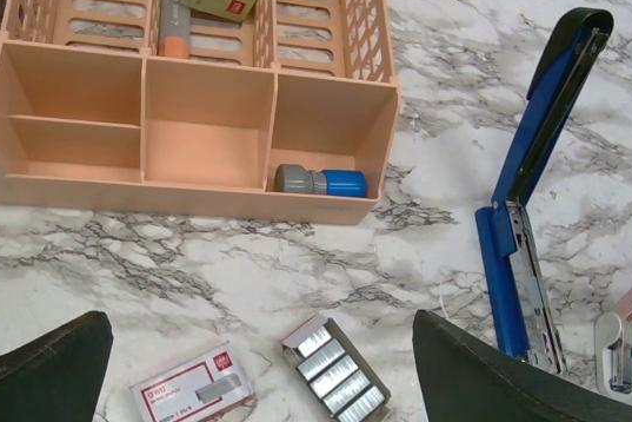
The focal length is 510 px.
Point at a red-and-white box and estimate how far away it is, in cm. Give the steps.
Location: (205, 387)
Endpoints: (141, 417), (242, 370)
Span in the image = √((242 - 141)² + (417 - 370)²) = 111 px
Real span ≈ 6.7 cm
Distance = focal length × real span / span in the image = 510 × 6.7 / 111 = 30.8 cm
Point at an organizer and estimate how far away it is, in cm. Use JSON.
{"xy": [21, 119], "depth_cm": 30.6}
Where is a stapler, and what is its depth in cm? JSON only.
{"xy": [579, 37], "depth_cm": 32.1}
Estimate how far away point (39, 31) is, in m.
0.360
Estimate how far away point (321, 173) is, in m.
0.373
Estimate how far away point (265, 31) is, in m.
0.378
